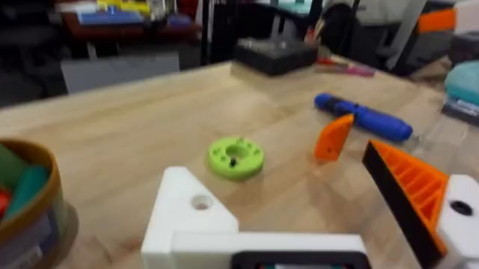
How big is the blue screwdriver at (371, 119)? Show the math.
Actual span ≈ 20.3 cm
Edge pixels: (315, 97), (410, 135)
Span in the image = √((410 − 315)² + (135 − 97)²) = 102 px
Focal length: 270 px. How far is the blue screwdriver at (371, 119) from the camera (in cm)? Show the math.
Depth = focal length × actual span ÷ span in the image = 270 × 20.3 ÷ 102 = 53.7 cm
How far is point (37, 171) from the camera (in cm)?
26.6
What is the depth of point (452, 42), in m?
1.393
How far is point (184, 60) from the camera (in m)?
3.139
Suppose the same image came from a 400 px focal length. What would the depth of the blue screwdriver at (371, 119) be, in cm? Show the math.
Depth = focal length × actual span ÷ span in the image = 400 × 20.3 ÷ 102 = 79.6 cm
